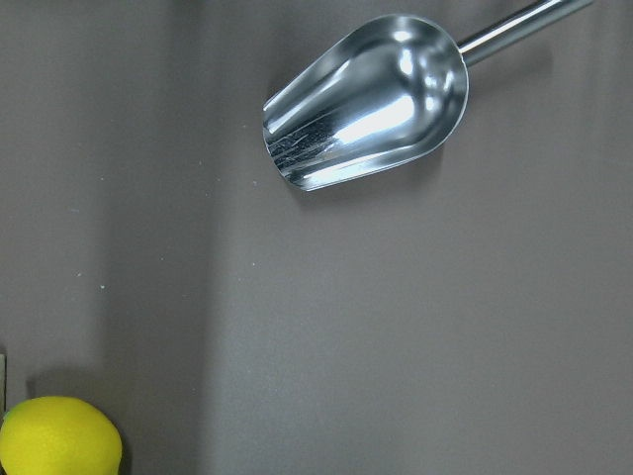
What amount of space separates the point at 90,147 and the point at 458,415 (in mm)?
360

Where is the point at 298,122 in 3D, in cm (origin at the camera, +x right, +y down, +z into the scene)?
(-1.4, -8.3, 33.4)

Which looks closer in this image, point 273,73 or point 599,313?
point 273,73

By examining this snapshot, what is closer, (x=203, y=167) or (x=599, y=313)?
(x=203, y=167)

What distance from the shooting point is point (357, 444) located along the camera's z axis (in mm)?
376

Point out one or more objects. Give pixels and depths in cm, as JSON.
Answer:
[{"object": "scoop", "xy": [371, 99], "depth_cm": 32.7}]

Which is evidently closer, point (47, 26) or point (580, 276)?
point (47, 26)

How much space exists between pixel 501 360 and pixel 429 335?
0.210 feet

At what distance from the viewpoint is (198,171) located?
0.351 m

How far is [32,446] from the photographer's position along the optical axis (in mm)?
310

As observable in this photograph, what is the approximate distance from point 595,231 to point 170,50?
14.19 inches

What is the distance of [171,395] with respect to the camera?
0.366 m

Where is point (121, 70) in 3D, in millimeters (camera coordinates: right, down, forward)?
(-147, -124, 342)

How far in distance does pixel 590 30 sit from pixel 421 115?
157 mm

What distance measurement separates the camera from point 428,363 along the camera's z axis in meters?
0.372

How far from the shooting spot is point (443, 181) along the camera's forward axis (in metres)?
0.359

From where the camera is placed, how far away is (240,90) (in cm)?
34.6

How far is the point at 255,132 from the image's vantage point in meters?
0.350
